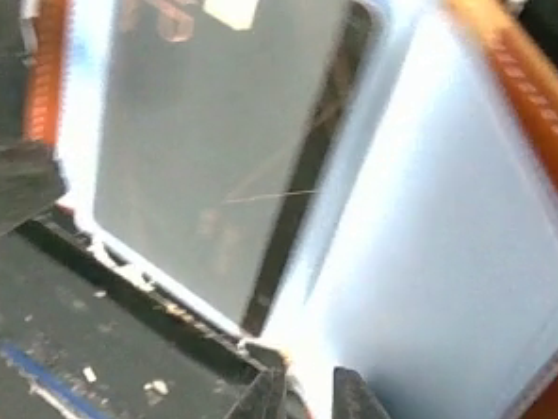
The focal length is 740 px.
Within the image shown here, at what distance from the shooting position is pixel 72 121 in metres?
0.179

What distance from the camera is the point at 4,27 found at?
5.77 inches

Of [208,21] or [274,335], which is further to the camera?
[274,335]

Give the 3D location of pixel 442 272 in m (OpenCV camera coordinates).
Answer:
(0.029, 0.011, 0.131)

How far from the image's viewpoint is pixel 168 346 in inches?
8.95

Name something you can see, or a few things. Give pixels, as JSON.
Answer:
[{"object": "clear sleeve", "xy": [466, 304]}]

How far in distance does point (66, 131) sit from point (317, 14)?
80mm

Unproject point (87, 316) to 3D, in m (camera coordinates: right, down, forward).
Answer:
(-0.063, 0.035, 0.245)

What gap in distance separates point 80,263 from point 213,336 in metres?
0.052

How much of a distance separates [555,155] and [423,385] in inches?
2.15

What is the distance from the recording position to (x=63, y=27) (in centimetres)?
16.7

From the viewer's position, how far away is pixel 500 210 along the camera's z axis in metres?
0.119

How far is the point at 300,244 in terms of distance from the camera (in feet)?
0.497

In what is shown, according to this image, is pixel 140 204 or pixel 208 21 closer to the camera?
pixel 208 21

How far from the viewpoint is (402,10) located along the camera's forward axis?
118 millimetres

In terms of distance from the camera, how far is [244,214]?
0.158 metres

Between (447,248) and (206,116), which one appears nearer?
(447,248)

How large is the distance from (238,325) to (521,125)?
0.286 ft
